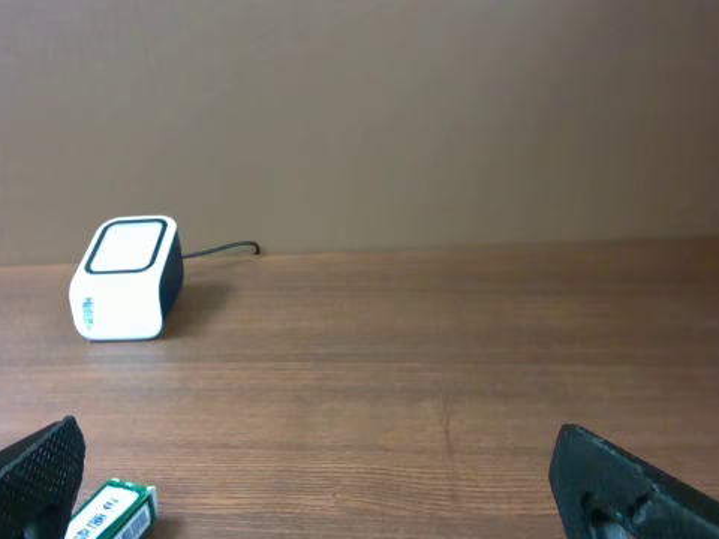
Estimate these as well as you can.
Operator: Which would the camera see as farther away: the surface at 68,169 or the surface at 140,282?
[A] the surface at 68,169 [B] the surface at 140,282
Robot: A
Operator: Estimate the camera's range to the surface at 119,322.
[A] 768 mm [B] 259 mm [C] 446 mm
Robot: C
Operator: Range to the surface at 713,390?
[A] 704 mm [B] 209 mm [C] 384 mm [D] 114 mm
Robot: C
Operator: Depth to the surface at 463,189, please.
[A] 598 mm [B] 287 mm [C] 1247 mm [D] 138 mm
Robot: A
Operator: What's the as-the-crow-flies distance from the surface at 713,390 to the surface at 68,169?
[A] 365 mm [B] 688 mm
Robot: B
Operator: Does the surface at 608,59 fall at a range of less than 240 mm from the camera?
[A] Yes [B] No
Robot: B
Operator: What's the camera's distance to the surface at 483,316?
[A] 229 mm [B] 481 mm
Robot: B
